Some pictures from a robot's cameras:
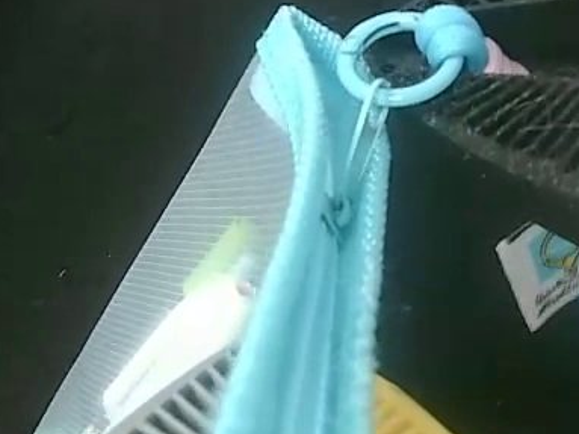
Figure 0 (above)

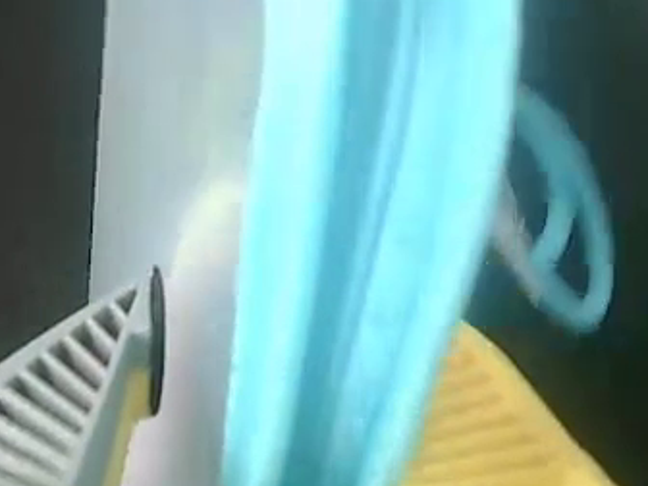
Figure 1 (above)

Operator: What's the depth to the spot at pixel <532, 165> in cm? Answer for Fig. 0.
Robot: 11.7 cm
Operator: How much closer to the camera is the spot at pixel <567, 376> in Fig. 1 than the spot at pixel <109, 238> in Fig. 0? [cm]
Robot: 4.1 cm
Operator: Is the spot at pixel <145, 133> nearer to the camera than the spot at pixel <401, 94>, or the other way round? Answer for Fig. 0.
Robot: the spot at pixel <401, 94>
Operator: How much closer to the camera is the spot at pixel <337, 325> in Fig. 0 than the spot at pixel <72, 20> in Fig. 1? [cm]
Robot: 29.9 cm
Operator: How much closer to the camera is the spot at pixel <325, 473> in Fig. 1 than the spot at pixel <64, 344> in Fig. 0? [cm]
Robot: 19.0 cm
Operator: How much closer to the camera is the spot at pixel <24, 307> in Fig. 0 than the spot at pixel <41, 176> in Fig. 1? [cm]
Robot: 5.9 cm
